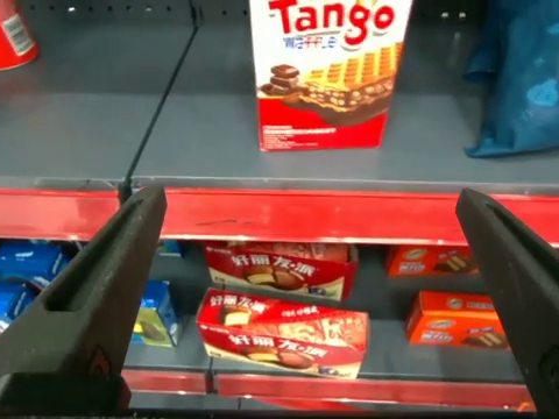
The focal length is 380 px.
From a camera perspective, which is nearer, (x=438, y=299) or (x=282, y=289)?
(x=438, y=299)

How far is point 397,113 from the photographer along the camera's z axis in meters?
0.356

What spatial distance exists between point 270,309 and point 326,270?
127 mm

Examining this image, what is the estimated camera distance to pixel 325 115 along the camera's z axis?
11.74 inches

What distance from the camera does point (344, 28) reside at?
0.249m

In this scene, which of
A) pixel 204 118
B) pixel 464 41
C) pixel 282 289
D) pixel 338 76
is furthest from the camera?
pixel 282 289

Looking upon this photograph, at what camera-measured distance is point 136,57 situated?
0.436 m

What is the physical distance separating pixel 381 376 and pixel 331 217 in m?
0.431

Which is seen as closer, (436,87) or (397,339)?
(436,87)

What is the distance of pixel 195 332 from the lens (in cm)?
66.2

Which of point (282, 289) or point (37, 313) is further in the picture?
point (282, 289)

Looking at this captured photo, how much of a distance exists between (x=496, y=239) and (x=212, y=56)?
40.7 cm

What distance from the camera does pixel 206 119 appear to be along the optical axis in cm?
35.7

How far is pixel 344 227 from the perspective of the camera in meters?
0.299

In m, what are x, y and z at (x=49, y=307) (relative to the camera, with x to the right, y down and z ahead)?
(-0.046, 0.020, 0.077)

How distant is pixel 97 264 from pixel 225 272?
60.7 cm

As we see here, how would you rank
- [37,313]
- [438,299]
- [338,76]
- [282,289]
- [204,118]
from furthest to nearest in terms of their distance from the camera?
1. [282,289]
2. [438,299]
3. [204,118]
4. [338,76]
5. [37,313]

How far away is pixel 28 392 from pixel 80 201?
27.1cm

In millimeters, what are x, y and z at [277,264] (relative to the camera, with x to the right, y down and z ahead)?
(-2, 94, 649)

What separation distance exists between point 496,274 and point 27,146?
0.368m

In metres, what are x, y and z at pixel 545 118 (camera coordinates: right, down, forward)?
(0.196, -0.067, 0.274)

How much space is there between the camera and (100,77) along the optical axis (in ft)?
1.338

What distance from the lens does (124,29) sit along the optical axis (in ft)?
1.586
